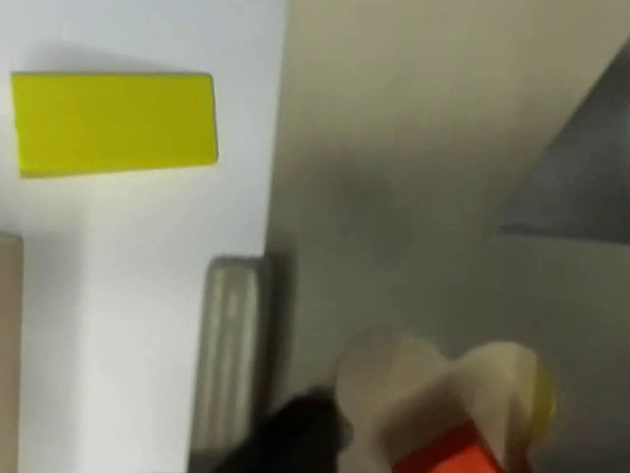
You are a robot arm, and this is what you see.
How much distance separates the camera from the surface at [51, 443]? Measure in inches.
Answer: About 10.6 inches from the camera.
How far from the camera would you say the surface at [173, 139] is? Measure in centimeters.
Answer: The depth is 26.4 centimeters.
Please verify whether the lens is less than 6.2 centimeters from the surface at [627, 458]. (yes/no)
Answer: no
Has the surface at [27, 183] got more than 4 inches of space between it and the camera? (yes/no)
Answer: yes
